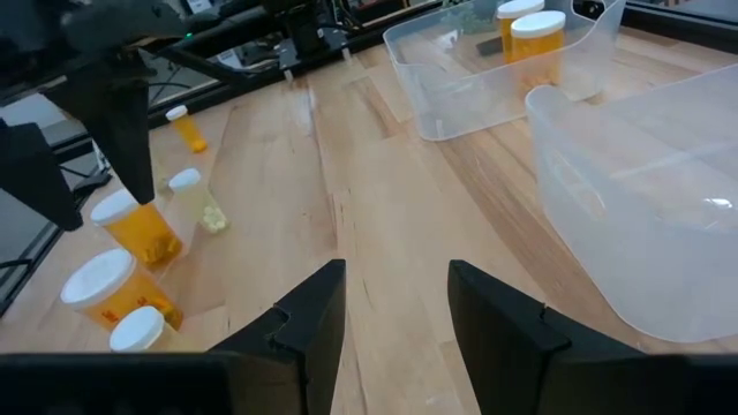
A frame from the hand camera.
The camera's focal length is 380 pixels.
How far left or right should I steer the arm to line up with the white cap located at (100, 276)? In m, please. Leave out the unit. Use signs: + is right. -0.18
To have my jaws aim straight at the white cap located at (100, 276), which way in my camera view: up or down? down
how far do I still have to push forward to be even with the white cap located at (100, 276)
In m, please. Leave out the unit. 0.11
